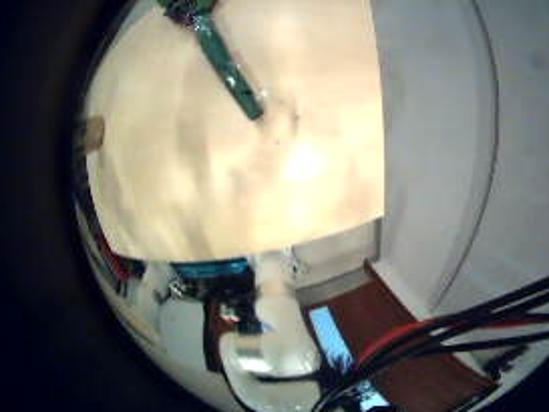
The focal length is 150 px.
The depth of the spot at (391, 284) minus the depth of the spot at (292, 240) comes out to 70.6 cm.
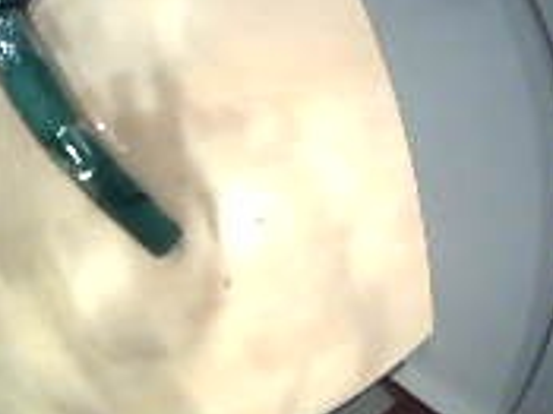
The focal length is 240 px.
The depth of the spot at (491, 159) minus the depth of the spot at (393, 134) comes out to -7.4 cm.
